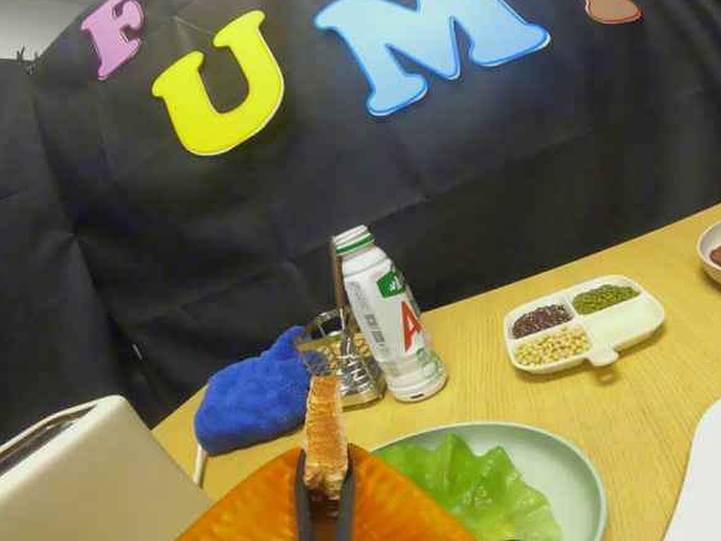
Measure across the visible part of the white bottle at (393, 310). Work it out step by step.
Real span ≈ 6.3 cm
Edges: (359, 328), (415, 300)
Span in the image = √((415 - 359)² + (328 - 300)²) = 63 px
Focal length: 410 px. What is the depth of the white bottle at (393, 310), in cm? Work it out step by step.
Distance = focal length × real span / span in the image = 410 × 6.3 / 63 = 41.0 cm
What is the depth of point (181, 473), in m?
0.245
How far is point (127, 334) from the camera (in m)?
1.043
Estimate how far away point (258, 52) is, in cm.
69.3
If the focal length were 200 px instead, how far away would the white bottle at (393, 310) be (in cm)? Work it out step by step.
Distance = focal length × real span / span in the image = 200 × 6.3 / 63 = 20.0 cm
